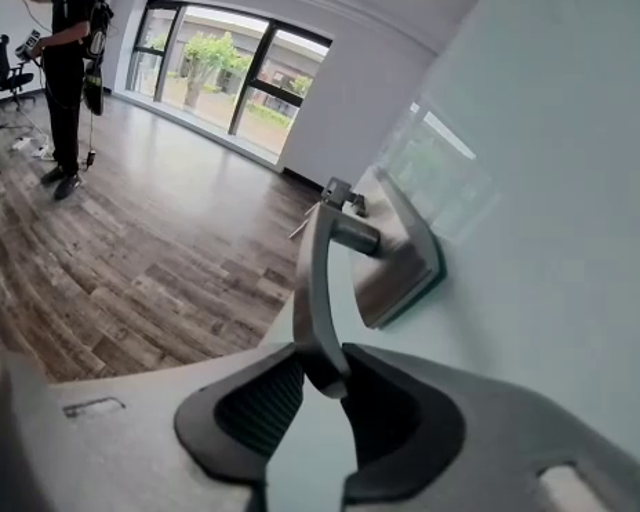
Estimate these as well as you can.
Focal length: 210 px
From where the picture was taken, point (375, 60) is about 60.8 inches away.
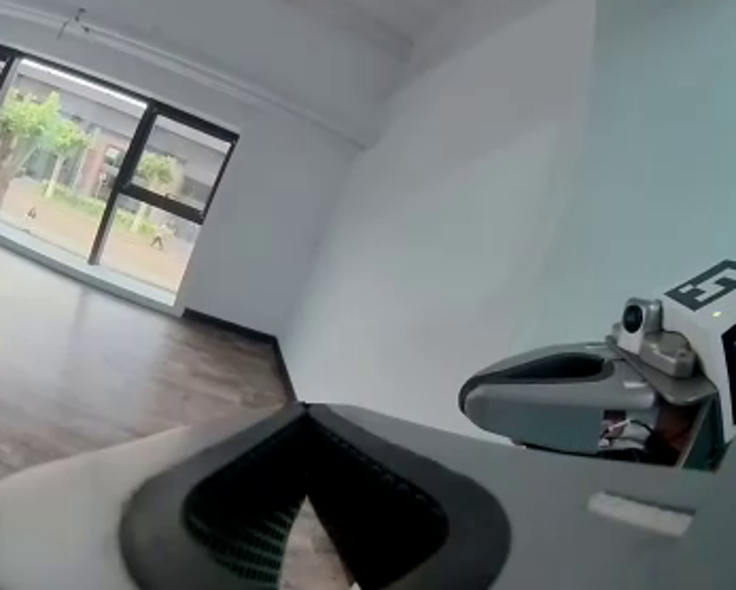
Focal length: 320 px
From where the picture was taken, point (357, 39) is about 92.9 inches away.
